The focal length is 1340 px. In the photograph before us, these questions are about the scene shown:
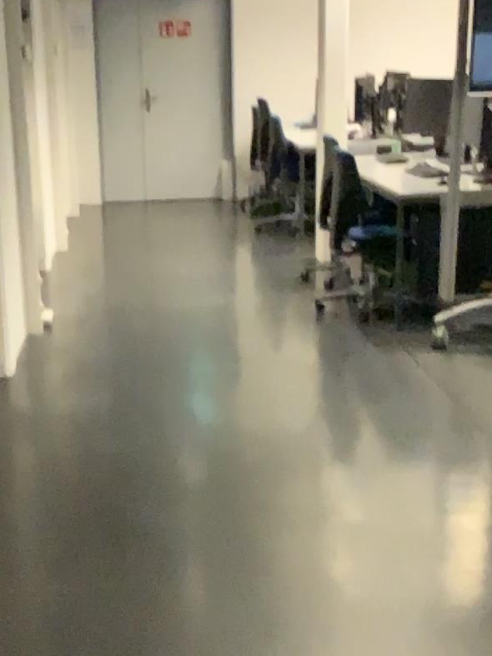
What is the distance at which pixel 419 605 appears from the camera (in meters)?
3.71

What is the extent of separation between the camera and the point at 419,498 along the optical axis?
462cm

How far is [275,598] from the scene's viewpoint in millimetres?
3753

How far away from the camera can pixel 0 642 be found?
346 cm
